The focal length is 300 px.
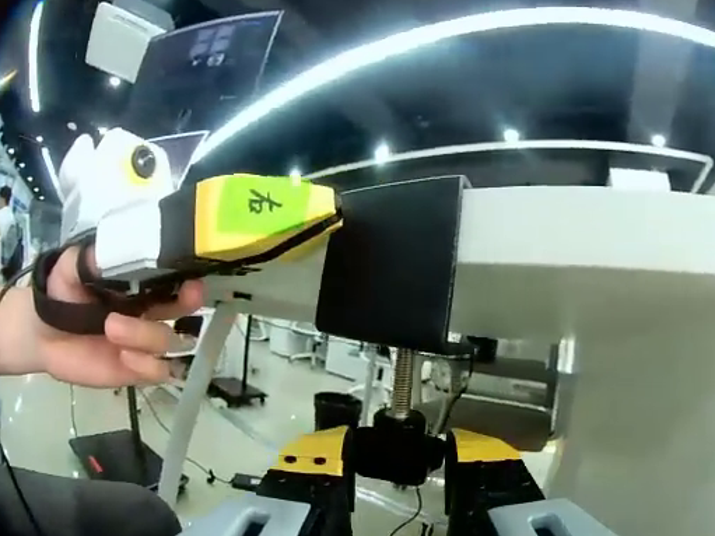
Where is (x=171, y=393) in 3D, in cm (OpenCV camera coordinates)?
(-111.9, 68.7, 135.7)

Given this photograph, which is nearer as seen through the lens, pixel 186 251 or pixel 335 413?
pixel 186 251

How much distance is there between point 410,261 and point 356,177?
425.5 cm

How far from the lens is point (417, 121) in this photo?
9.586ft

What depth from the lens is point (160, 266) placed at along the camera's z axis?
9.0 centimetres

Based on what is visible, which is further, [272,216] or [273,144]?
[273,144]

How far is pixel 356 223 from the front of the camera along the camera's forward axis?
0.10 m

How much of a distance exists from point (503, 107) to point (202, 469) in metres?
3.48

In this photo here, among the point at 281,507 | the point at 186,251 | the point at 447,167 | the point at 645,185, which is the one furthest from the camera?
the point at 447,167

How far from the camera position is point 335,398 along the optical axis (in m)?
1.40

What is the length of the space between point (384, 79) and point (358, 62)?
0.57 metres

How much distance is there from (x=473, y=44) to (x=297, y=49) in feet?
5.34

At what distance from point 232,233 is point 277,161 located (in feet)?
15.00

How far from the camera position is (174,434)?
1.918ft

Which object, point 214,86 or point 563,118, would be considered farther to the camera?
point 563,118

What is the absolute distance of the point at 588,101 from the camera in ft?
5.94

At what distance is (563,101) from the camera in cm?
197.1

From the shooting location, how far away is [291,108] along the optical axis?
10.065 ft

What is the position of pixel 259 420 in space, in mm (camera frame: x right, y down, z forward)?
(-608, 871, 1506)

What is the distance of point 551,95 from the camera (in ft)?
6.47

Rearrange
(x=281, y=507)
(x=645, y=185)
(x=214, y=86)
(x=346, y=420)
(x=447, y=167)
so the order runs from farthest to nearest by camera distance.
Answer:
(x=447, y=167), (x=645, y=185), (x=346, y=420), (x=214, y=86), (x=281, y=507)

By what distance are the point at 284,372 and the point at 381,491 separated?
1.99 meters

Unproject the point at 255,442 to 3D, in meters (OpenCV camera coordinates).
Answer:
(-0.537, 0.833, 1.207)
